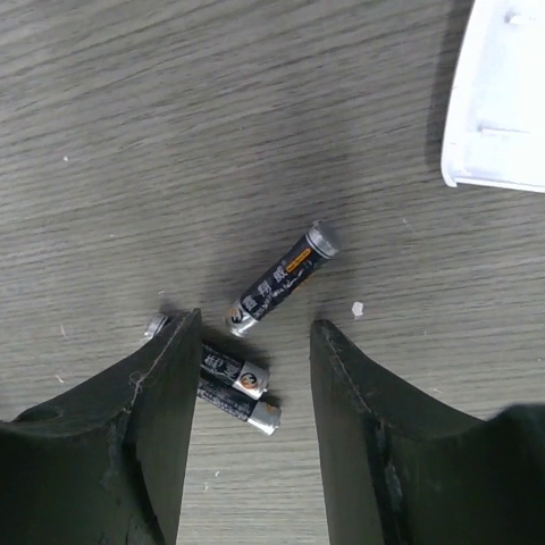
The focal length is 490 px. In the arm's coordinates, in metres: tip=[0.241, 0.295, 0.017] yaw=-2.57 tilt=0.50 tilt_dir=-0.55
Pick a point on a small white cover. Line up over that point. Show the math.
Small white cover: pixel (539, 82)
Spot straight below the gripper: (254, 328)
Gap right in the picture ≈ 0.065 m
Gap up in the picture ≈ 0.072 m
Picture right, in the arm's axes = (cos(yaw), sin(yaw)) = (cos(-2.57), sin(-2.57)) = (-0.841, -0.541)
Picture up, in the arm's axes = (-sin(yaw), cos(yaw)) = (0.541, -0.841)
Move = gap right × picture right + gap up × picture up = 0.065 × (-0.841, -0.541) + 0.072 × (0.541, -0.841) = (-0.016, -0.096) m
New position = tip + move = (0.241, 0.295) + (-0.016, -0.096) = (0.225, 0.199) m
Distance to move = √((-0.016)² + (-0.096)²) = 0.097 m
Lined up before the move (within 0.02 m)? 0.097 ≥ 0.02, so no
